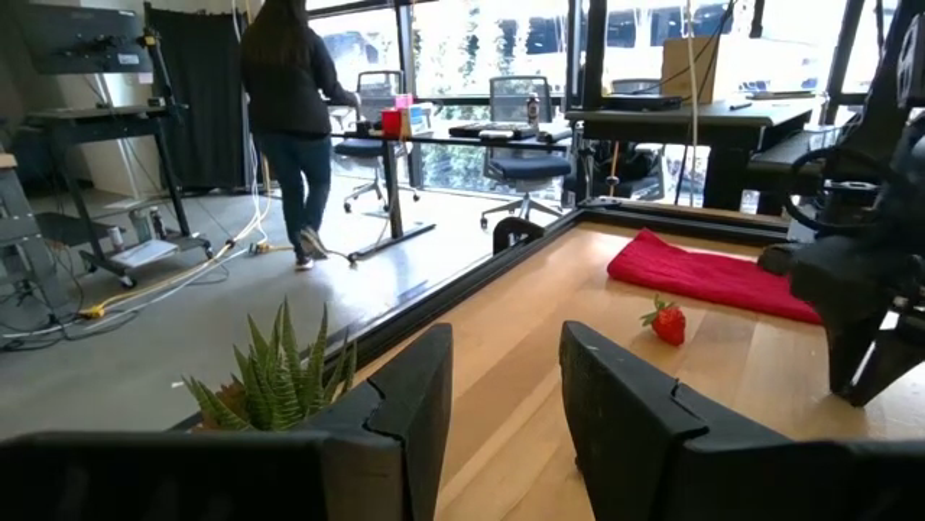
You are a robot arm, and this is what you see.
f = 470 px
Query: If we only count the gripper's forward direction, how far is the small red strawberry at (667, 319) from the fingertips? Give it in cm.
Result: 31.5
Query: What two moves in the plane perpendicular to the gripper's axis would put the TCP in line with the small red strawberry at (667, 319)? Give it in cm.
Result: right 18.4 and down 15.0
